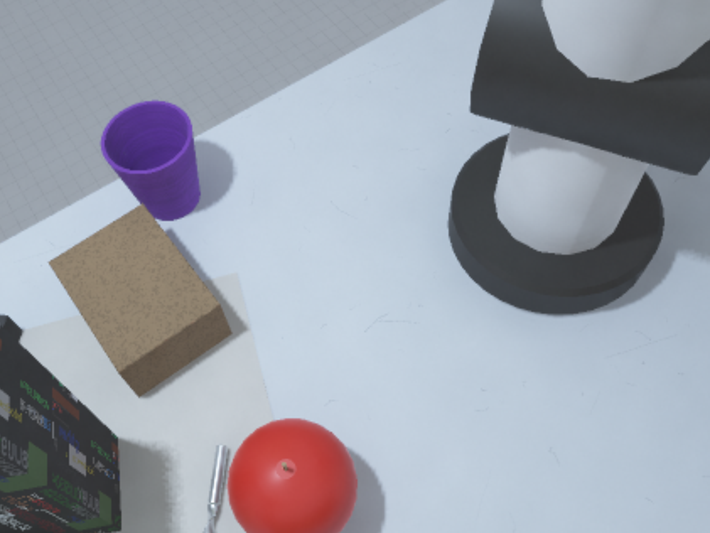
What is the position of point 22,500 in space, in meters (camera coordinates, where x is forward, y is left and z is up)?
(0.362, 0.172, -0.121)

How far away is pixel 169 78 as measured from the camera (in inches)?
73.06

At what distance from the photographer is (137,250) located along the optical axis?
1.655 feet

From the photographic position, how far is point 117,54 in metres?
1.905

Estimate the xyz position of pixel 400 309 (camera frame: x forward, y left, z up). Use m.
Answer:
(0.532, -0.031, -0.031)

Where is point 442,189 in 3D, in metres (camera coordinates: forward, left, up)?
(0.583, -0.066, 0.059)

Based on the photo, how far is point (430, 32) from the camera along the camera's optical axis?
2.189 feet

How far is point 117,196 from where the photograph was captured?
589mm

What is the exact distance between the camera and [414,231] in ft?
1.851

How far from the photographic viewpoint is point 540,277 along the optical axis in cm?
50.3

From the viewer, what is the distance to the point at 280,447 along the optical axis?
412 millimetres

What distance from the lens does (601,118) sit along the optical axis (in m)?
0.376
